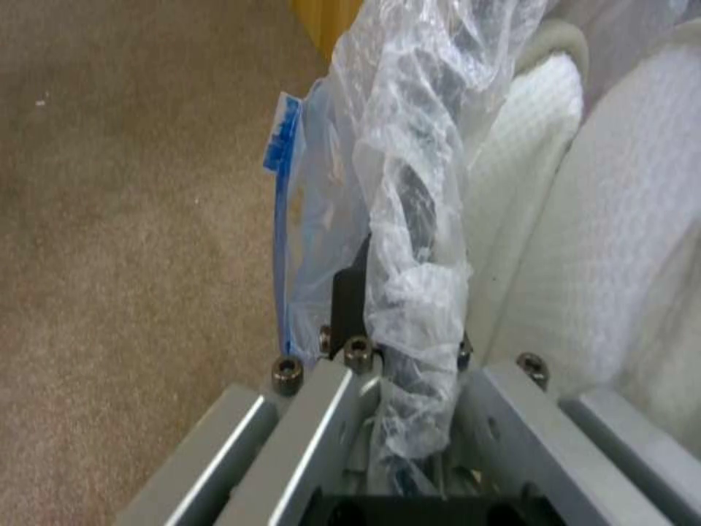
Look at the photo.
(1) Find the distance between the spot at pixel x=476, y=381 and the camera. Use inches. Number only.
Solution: 3.6
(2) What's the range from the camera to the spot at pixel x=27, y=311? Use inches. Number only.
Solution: 17.6
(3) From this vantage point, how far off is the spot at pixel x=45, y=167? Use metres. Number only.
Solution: 0.560
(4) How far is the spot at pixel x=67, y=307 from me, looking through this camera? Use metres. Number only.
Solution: 0.458
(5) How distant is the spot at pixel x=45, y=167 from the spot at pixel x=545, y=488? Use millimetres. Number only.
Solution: 733
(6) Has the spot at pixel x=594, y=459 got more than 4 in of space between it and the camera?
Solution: nope
